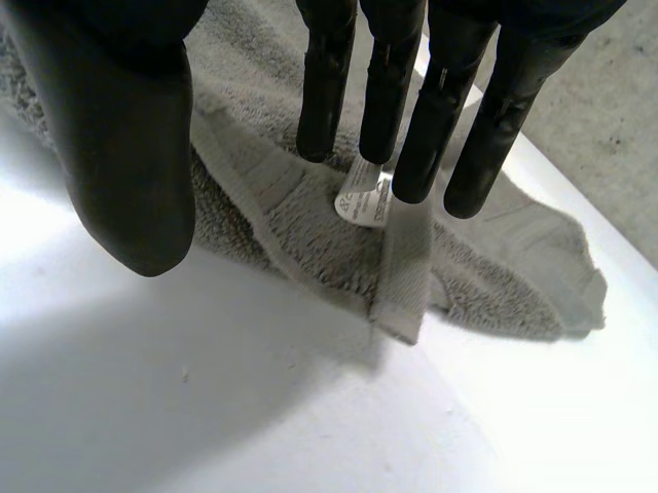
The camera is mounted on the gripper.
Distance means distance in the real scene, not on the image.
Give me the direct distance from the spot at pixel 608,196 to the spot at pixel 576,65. 19.4 centimeters
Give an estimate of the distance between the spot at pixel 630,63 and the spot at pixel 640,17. 5.4 centimeters
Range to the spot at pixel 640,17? 52.1 centimeters
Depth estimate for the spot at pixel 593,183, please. 58.7 centimeters
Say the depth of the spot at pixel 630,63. 53.5 centimeters
